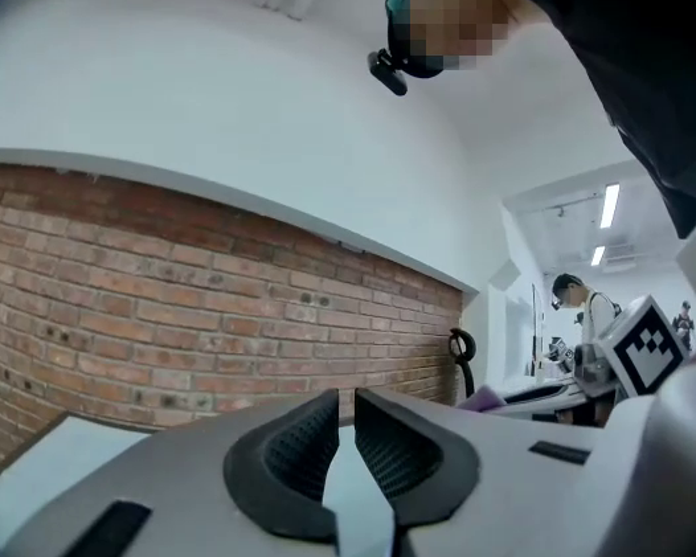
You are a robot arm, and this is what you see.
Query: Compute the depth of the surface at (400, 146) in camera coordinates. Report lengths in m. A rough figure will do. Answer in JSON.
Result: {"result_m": 0.90}
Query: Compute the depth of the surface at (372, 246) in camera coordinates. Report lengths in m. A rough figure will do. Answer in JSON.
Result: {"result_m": 0.75}
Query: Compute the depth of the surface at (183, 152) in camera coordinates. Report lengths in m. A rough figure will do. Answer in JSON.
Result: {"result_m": 0.38}
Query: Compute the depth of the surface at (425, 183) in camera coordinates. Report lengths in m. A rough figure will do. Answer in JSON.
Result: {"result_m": 0.97}
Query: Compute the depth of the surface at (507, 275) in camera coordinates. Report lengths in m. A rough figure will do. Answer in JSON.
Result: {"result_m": 1.19}
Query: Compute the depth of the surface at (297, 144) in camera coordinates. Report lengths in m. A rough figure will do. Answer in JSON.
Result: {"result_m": 0.57}
